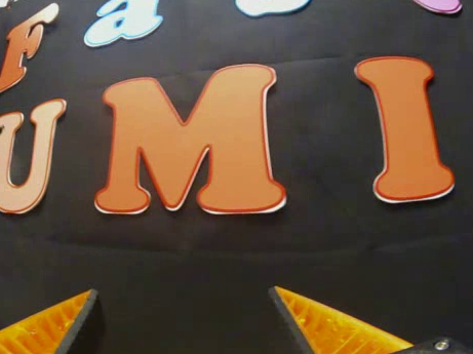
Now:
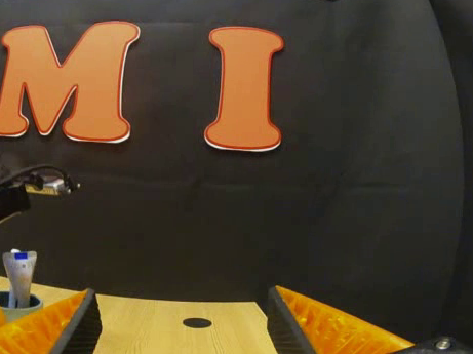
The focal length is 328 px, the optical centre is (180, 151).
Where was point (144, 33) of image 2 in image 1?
[280, 75]
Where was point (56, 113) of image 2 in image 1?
[187, 182]
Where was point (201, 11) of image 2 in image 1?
[337, 44]
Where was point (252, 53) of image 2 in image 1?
[406, 86]
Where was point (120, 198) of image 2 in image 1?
[281, 279]
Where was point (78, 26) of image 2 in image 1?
[196, 74]
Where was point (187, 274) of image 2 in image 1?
out of view
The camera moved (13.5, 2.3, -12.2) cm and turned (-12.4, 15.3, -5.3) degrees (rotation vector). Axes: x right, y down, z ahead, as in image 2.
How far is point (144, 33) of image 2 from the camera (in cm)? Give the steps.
In image 1: (280, 75)
Lens distortion: too large to triangulate
Depth by eye ≈ 69.5 cm
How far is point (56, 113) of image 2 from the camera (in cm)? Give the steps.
In image 1: (187, 182)
Lens distortion: too large to triangulate
Depth by eye ≈ 70.2 cm
